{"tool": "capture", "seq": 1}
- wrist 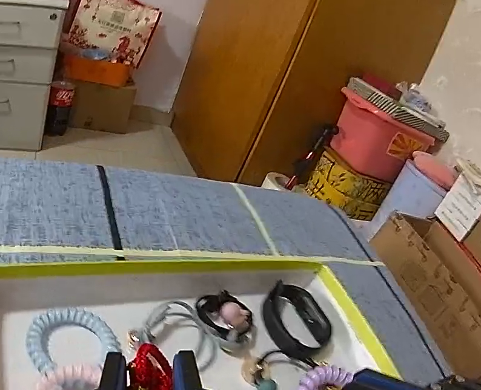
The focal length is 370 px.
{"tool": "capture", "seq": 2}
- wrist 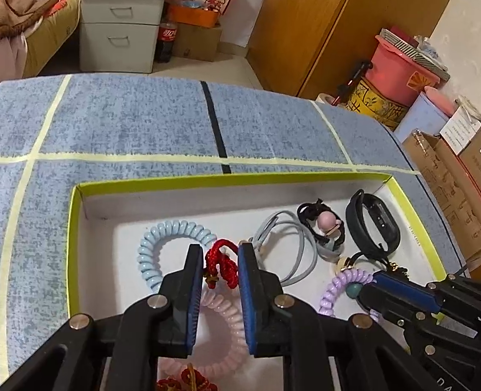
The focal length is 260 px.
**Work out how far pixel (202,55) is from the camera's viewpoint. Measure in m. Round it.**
About 1.4 meters.

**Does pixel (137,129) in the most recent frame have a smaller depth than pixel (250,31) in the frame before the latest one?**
Yes.

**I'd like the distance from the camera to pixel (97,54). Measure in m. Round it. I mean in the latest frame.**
About 1.0 meters.

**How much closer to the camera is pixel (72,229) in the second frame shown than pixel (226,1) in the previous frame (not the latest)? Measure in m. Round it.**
1.3 meters.

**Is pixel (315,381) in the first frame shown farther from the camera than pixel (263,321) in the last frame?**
Yes.

